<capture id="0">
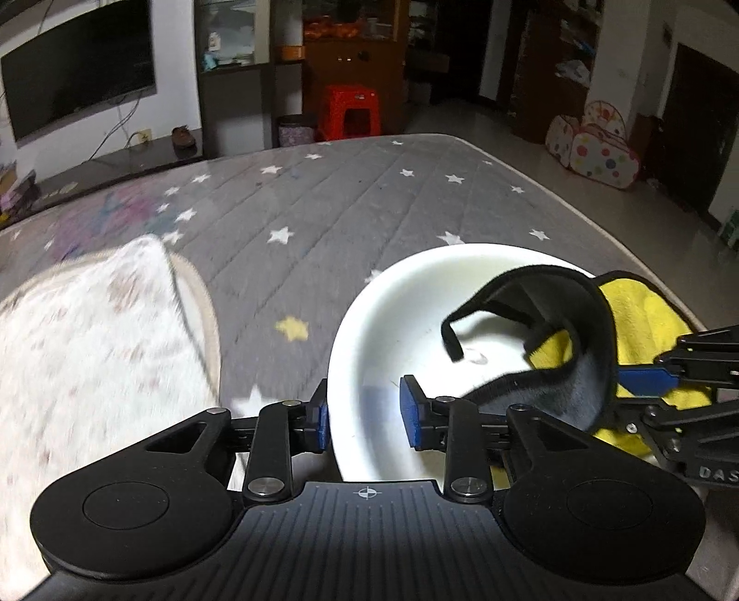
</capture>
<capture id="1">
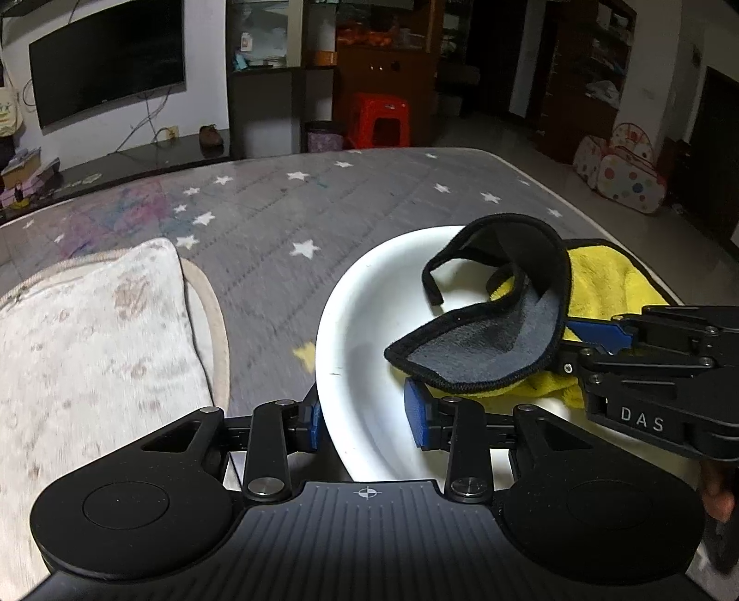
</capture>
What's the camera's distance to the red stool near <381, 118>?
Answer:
About 1810 millimeters.
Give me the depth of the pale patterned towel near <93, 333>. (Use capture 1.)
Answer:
Approximately 187 millimeters.
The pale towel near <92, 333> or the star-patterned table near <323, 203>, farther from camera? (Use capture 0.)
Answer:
Probably the star-patterned table.
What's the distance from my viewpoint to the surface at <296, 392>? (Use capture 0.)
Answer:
182 millimeters, roughly.
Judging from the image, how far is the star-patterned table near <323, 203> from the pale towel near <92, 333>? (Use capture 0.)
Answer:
Approximately 245 millimeters.
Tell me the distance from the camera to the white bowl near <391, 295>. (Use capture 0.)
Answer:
Its depth is about 182 millimeters.
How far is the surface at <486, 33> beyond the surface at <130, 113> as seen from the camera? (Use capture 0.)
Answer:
The surface at <486, 33> is farther by 1886 millimeters.
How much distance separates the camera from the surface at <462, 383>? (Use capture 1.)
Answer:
I'd say 131 millimeters.
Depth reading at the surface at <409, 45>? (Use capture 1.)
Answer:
Estimated at 1863 millimeters.
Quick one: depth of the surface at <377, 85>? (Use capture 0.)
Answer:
It's about 2027 millimeters away.
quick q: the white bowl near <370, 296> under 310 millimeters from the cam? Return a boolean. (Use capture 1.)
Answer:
True
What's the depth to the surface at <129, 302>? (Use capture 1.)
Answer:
Maybe 212 millimeters.
